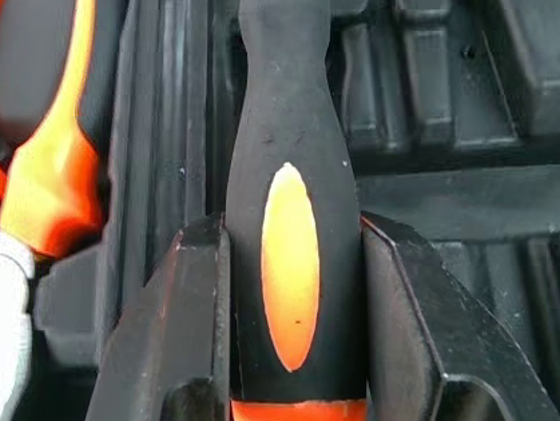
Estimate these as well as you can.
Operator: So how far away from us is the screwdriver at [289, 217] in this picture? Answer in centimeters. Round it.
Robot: 8 centimeters, roughly.
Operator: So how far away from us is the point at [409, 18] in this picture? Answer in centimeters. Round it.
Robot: 12 centimeters, roughly.
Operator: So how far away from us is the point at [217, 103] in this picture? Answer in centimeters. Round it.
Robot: 11 centimeters, roughly.
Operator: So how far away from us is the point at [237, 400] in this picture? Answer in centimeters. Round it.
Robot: 8 centimeters, roughly.
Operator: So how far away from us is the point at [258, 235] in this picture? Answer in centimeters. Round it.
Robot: 8 centimeters, roughly.
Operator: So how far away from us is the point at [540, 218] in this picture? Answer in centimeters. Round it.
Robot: 12 centimeters, roughly.
